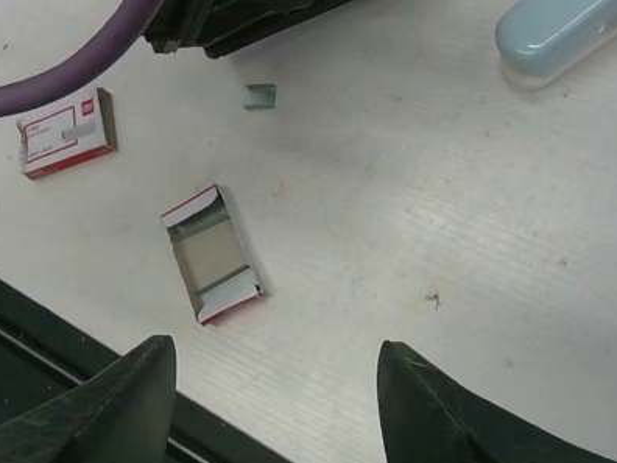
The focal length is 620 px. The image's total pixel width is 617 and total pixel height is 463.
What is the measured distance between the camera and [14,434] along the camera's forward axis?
0.270 feet

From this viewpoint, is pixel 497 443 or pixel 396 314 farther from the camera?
pixel 396 314

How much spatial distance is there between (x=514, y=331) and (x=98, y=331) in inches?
9.24

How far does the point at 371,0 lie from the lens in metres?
0.34

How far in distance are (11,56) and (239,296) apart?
0.25m

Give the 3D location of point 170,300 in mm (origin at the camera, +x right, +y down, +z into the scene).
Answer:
(-79, 39, 348)

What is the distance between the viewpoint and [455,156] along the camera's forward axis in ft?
1.02

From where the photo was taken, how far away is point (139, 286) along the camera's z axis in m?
0.36

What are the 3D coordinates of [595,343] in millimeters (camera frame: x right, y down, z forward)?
(128, 50, 273)

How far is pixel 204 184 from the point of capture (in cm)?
35.5

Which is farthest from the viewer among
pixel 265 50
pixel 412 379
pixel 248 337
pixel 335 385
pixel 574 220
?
pixel 265 50

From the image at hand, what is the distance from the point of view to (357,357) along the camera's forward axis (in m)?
0.31

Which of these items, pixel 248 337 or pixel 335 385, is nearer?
pixel 335 385

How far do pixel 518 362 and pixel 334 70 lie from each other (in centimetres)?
17.9

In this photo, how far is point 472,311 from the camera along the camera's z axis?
29.3cm

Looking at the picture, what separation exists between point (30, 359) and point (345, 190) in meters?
0.23

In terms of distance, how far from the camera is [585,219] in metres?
0.28

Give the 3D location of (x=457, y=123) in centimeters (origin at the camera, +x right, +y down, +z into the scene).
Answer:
(7.4, -5.3, 31.3)

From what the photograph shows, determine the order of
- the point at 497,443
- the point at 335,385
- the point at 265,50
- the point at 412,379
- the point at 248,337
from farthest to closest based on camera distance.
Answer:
the point at 265,50
the point at 248,337
the point at 335,385
the point at 412,379
the point at 497,443

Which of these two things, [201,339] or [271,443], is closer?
[271,443]

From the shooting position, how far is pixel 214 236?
0.34m

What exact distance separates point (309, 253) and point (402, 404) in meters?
0.21

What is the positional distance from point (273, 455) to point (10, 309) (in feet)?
0.67
